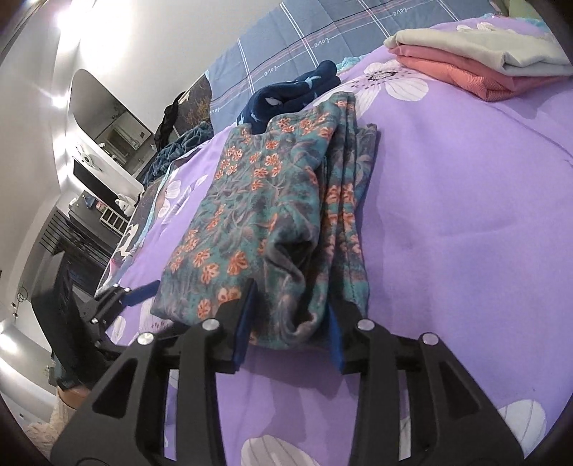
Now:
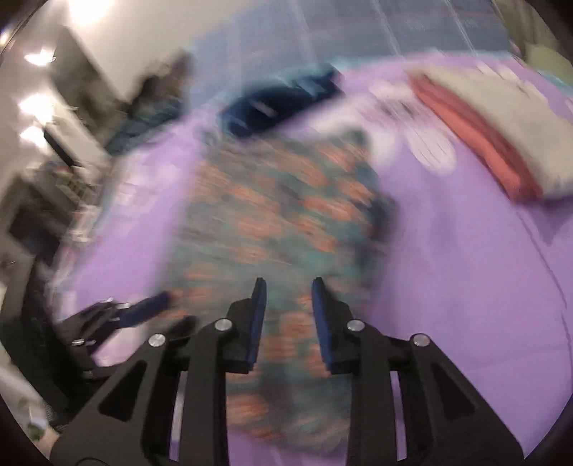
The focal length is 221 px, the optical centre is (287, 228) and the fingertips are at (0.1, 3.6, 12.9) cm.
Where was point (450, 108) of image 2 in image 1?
[422, 58]
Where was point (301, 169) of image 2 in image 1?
[299, 127]
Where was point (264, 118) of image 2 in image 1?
[271, 107]
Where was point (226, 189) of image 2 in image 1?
[241, 160]
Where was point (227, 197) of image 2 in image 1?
[242, 165]
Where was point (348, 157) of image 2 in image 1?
[335, 110]
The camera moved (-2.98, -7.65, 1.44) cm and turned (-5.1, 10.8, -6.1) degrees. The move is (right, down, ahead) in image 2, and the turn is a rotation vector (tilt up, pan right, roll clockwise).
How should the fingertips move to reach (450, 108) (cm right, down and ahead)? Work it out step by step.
Same point in image 1: (422, 58)
Lens distortion: too large to triangulate
Depth ≈ 17.4 cm
Right of the camera ≈ 18.9 cm
Down from the camera ≈ -13.7 cm
Offset = (right, down, depth) − fingertips = (18.9, -13.7, 17.4) − (0.1, 3.6, 12.9) = (18.8, -17.3, 4.5) cm
Would closing now pinch that exact spot? no
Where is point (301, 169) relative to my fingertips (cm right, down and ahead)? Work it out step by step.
Same point in image 1: (299, 127)
Lens distortion: too large to triangulate
Depth ≈ 20.7 cm
Right of the camera = (x − centre x) × depth ÷ focal length = (301 − 287) × 20.7 ÷ 221 = 1.3 cm
Down from the camera = (y − centre y) × depth ÷ focal length = (169 − 228) × 20.7 ÷ 221 = -5.5 cm
Offset = (right, down, depth) − fingertips = (1.3, -5.5, 20.7) − (0.1, 3.6, 12.9) = (1.2, -9.1, 7.8) cm
Would closing now pinch that exact spot? no
